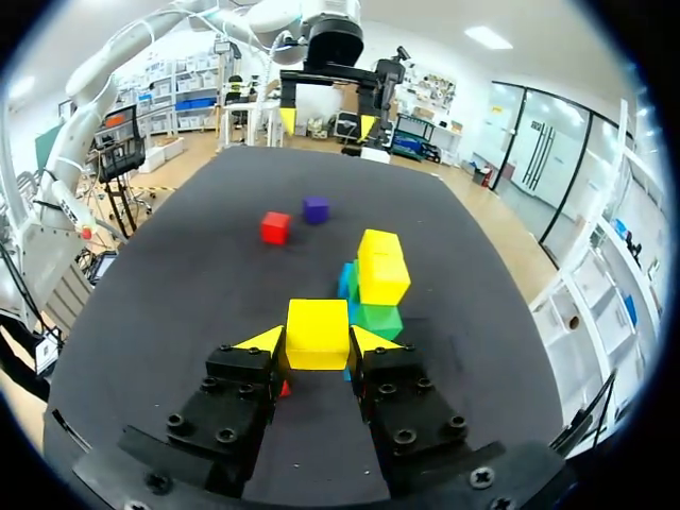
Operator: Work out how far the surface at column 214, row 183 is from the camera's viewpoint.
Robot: Approximately 16.2 in.
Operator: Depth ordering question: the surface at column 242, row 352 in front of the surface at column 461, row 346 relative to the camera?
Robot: Yes.
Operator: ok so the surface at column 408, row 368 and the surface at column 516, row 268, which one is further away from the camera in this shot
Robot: The surface at column 516, row 268.
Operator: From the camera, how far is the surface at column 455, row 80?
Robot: Approximately 115.8 in.
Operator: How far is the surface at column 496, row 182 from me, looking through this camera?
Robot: Approximately 129.7 in.
